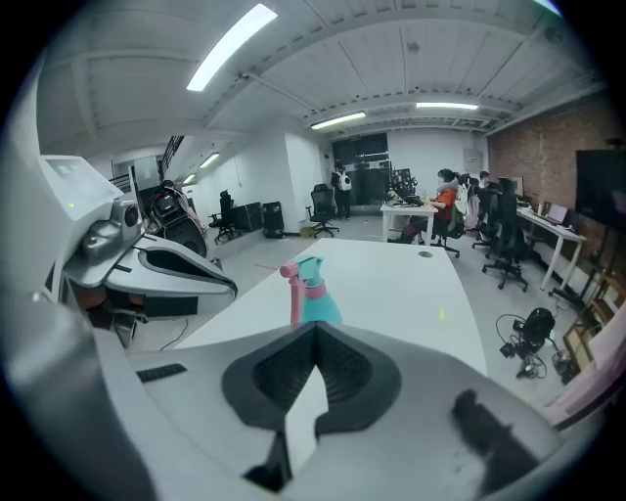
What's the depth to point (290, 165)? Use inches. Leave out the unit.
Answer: 118.7
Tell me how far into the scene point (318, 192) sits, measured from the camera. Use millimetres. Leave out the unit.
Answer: 3306
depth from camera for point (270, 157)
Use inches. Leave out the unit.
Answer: 119.7
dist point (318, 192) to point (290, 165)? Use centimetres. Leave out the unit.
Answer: 86.8
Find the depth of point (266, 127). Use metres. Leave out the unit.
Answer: 2.770
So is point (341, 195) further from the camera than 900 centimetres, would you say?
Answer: No
